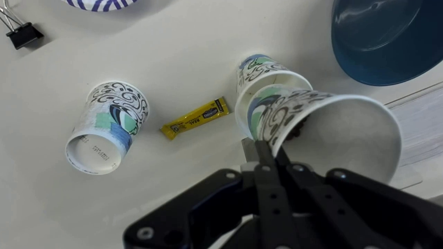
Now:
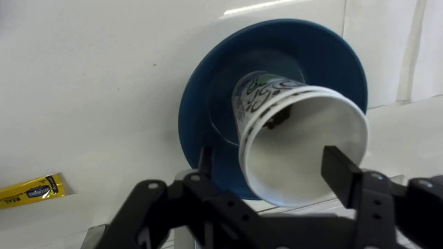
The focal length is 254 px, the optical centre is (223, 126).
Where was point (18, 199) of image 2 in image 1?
[198, 120]
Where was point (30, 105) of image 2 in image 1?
[204, 44]
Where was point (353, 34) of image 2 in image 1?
out of view
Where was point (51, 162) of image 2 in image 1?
[217, 88]
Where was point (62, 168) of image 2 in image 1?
[224, 92]
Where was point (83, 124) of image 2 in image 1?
[240, 52]
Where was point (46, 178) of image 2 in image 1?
[215, 101]
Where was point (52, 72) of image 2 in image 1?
[219, 13]
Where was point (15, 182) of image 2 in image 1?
[194, 108]
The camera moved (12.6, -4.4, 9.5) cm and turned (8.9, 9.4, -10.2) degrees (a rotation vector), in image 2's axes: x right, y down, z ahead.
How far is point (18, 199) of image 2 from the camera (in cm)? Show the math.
Same point in image 1: (198, 120)
Lens distortion: small
Without the rotation = (198, 120) rotated by (-8.9, -9.4, 10.2) degrees = (153, 152)
Parallax in x = 153 - 18 = 135 px
Pixels from centre = 153 - 223 = -70 px
Depth = (focal length * move right - pixels from centre * move ahead) / parallax = (254 * 12.6 - (-70) * 9.5) / 135 = (3200.4 - (-665)) / 135 = 3865.4 / 135 = 28.6 cm
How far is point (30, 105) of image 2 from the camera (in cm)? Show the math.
Same point in image 1: (204, 44)
Lens distortion: small
Without the rotation = (204, 44) rotated by (-8.9, -9.4, 10.2) degrees = (174, 79)
Parallax in x = 174 - 30 = 144 px
Pixels from centre = 174 - 223 = -49 px
Depth = (focal length * move right - pixels from centre * move ahead) / parallax = (254 * 12.6 - (-49) * 9.5) / 144 = (3200.4 - (-465.5)) / 144 = 3665.9 / 144 = 25.5 cm
